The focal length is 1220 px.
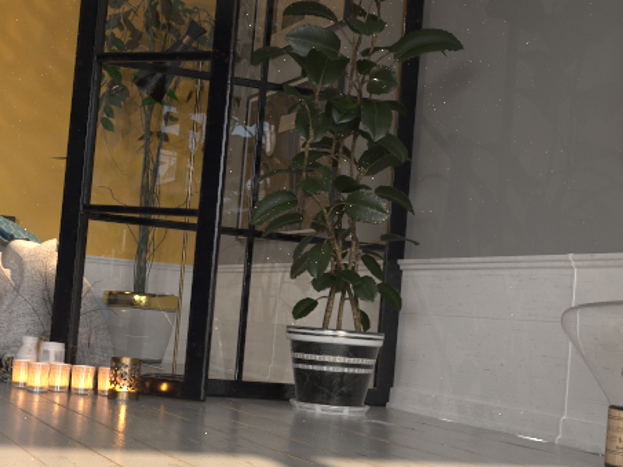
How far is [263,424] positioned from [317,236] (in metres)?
1.39

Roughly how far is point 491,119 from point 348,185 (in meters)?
0.59

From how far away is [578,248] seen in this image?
12.8 feet

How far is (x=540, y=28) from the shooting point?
166 inches

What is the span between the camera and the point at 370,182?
194 inches

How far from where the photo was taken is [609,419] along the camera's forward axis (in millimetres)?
3122

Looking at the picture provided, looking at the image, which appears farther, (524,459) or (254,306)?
(254,306)

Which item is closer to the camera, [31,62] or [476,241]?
[476,241]

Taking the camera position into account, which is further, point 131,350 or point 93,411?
point 131,350

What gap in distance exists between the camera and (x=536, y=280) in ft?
13.4

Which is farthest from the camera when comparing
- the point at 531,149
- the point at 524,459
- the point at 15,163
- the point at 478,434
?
the point at 15,163

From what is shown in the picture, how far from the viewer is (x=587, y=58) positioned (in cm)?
396

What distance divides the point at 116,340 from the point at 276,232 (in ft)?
2.67

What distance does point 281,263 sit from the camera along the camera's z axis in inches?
188

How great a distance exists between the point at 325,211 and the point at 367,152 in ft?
1.29

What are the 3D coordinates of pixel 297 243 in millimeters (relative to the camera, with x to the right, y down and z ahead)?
(-58, 39, 4792)

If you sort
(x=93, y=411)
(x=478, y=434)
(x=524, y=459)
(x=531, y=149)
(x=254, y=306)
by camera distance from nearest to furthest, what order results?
1. (x=524, y=459)
2. (x=93, y=411)
3. (x=478, y=434)
4. (x=531, y=149)
5. (x=254, y=306)

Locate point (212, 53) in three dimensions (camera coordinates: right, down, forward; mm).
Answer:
(-345, -629, 4264)

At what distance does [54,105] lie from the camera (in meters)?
7.09

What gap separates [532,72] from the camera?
4.24 m

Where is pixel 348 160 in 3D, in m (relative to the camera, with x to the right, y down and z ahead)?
(0.13, -0.27, 4.47)

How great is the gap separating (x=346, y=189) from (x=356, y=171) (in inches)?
20.7

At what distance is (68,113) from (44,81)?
22 cm
